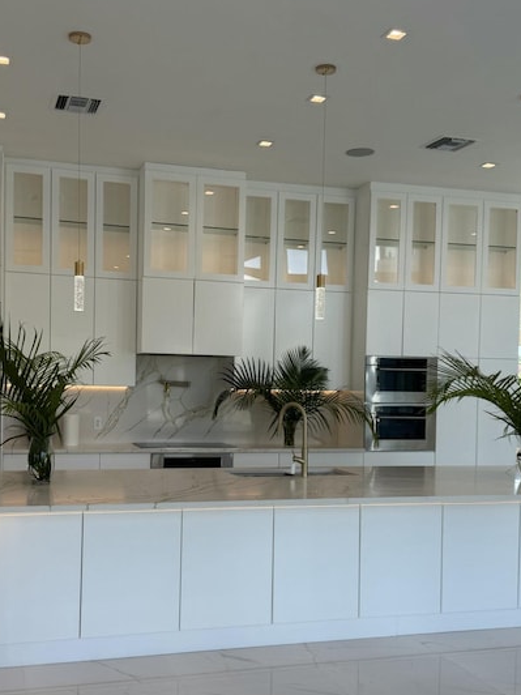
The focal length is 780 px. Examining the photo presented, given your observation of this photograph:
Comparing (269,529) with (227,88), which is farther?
(227,88)

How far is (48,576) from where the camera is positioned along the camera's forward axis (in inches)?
139

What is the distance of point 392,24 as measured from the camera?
12.5 feet

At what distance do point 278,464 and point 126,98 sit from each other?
3.11 m

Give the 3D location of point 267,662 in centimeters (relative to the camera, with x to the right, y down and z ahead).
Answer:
(3, 152, 367)

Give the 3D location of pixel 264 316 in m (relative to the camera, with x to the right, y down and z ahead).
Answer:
(0.03, -0.26, 6.79)

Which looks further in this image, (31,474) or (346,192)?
(346,192)

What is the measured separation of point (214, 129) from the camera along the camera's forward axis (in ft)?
17.7

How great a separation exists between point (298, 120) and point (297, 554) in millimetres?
2788

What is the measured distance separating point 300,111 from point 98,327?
243 cm

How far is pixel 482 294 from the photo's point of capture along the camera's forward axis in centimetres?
711

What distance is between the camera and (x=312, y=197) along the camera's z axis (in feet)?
22.8

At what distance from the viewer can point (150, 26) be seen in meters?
3.83

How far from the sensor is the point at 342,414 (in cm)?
711

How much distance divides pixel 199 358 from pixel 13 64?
10.5ft

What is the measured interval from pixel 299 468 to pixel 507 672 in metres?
1.55

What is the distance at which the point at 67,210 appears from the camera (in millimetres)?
6280

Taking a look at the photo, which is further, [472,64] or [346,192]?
[346,192]

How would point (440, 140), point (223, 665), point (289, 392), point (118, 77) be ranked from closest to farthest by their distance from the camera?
point (223, 665), point (118, 77), point (440, 140), point (289, 392)

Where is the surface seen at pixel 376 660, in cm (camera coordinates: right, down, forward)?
(57, 154, 376)

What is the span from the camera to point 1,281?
5.88 m

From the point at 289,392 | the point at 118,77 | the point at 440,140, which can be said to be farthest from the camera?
the point at 289,392

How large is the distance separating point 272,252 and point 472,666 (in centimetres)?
402
